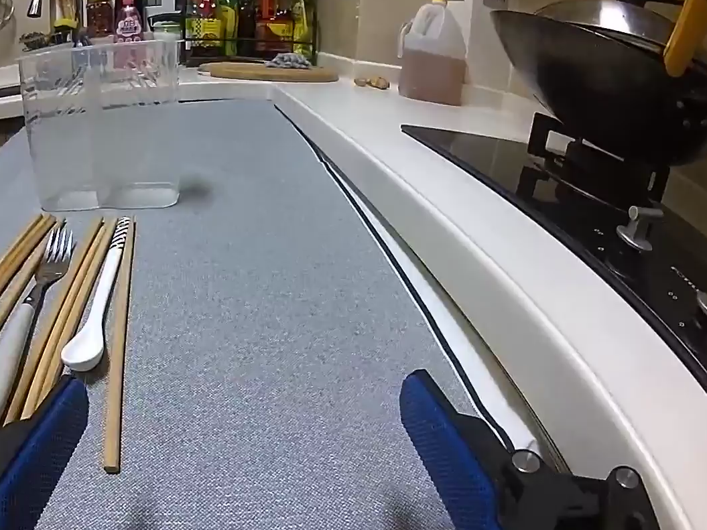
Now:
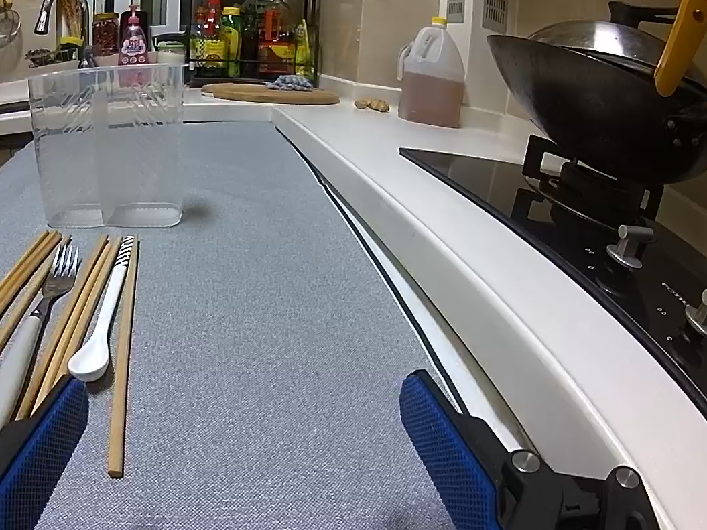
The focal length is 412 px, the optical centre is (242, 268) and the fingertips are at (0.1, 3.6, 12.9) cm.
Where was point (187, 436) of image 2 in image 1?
[187, 427]
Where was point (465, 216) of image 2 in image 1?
[470, 193]
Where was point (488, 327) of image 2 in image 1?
[498, 307]
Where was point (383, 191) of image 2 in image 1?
[386, 169]
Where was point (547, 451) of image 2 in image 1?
[558, 437]
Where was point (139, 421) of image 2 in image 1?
[136, 412]
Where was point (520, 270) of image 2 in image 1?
[529, 249]
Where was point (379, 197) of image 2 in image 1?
[382, 175]
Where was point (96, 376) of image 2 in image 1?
[90, 366]
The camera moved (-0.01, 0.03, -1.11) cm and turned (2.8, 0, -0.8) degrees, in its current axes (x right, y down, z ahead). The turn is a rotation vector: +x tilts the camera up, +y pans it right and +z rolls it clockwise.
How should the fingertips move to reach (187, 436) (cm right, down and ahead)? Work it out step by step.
Same point in image 1: (187, 427)
Lens distortion: too large to triangulate
Estimated depth ≈ 18.7 cm
Right of the camera ≈ -2.7 cm
Down from the camera ≈ 8.2 cm
Offset = (right, down, depth) − fingertips = (-2.7, 8.2, 18.7) − (0.1, 3.6, 12.9) = (-2.8, 4.6, 5.8) cm
Is that point where the fingertips would close? no
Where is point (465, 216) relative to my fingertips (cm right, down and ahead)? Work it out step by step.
Same point in image 1: (470, 193)
Lens distortion: too large to triangulate
Estimated depth ≈ 30.8 cm
Right of the camera ≈ 18.7 cm
Down from the camera ≈ -4.4 cm
Offset = (right, down, depth) − fingertips = (18.7, -4.4, 30.8) − (0.1, 3.6, 12.9) = (18.6, -8.0, 17.9) cm
Is that point where the fingertips would close? no
